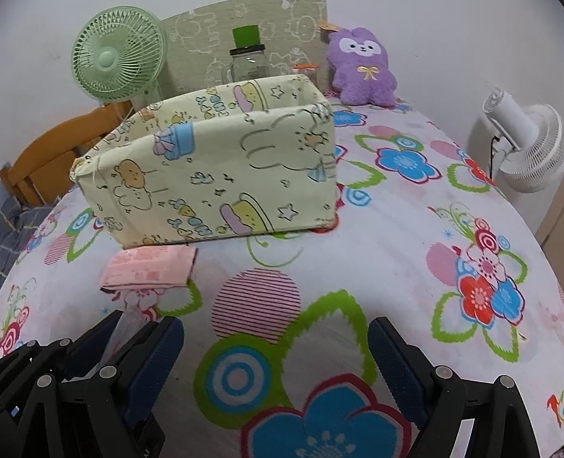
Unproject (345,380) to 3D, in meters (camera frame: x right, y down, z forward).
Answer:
(0.034, 0.079, 0.112)

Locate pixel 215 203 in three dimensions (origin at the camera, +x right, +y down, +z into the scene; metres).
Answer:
(-0.046, -0.018, 0.171)

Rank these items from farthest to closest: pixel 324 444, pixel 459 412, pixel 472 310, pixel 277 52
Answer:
1. pixel 277 52
2. pixel 472 310
3. pixel 324 444
4. pixel 459 412

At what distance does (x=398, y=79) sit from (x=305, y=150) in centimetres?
58.3

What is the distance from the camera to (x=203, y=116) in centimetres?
26.0

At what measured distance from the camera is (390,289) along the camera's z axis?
150 mm

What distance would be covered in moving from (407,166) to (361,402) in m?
0.25

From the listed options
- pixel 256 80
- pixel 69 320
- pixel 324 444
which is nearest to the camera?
pixel 324 444

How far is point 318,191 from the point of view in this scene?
0.17 metres

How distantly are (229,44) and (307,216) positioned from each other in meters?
0.56

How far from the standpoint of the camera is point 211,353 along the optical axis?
0.13m

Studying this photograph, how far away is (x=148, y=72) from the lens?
0.36 m

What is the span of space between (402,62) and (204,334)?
2.301 feet

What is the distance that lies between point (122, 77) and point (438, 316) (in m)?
0.56

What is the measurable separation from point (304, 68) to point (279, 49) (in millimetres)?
131

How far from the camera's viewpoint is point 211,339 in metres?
0.14

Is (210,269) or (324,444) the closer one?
(324,444)

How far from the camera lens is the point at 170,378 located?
0.12 metres

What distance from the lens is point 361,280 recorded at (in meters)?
0.16

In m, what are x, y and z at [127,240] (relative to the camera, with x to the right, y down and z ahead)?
(-0.136, 0.007, 0.192)

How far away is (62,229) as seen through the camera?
0.27 meters
